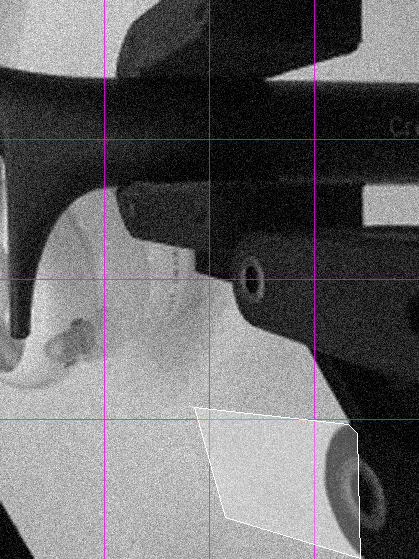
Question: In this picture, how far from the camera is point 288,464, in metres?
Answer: In this image, the depth of point 288,464 is roughly 0.306 m.

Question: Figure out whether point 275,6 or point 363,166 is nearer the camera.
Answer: Between point 363,166 and point 275,6, the one closer to the camera is point 275,6.

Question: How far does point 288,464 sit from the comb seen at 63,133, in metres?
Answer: In the real scene, the comb seen at 63,133 and point 288,464 are separated by 0.261 m, point to point.

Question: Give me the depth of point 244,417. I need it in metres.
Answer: Seen from the camera, point 244,417 lies at a depth of 0.318 m.

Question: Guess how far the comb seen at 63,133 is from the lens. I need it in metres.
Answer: The camera depth at the comb seen at 63,133 is 0.079 m.

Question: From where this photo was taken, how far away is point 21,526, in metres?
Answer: The camera is separated from point 21,526 by 0.559 m.

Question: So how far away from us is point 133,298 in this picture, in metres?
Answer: From the viewpoint of this photo, point 133,298 is 0.274 m away.

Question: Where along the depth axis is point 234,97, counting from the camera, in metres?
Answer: Judging by eye, point 234,97 is 0.090 m from the camera.

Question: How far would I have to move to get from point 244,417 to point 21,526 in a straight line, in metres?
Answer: From point 244,417 to point 21,526 it is 0.344 m.

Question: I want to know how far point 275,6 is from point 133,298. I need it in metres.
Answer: The distance separating point 275,6 and point 133,298 is roughly 0.212 m.

